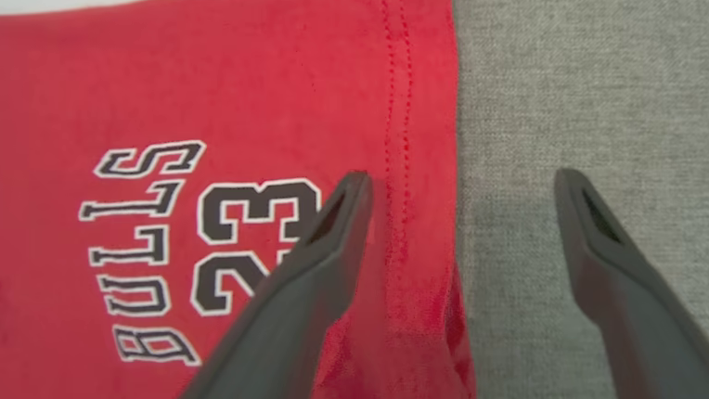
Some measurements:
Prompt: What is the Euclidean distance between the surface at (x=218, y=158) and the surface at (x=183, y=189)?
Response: 1.2 cm

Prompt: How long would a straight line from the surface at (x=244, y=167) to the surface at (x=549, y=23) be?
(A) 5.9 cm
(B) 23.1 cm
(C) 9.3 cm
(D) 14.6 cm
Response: (C) 9.3 cm

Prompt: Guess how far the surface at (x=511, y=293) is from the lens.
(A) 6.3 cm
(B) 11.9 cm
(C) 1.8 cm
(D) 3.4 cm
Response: (B) 11.9 cm

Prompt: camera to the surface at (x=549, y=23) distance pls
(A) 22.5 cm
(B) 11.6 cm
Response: (B) 11.6 cm

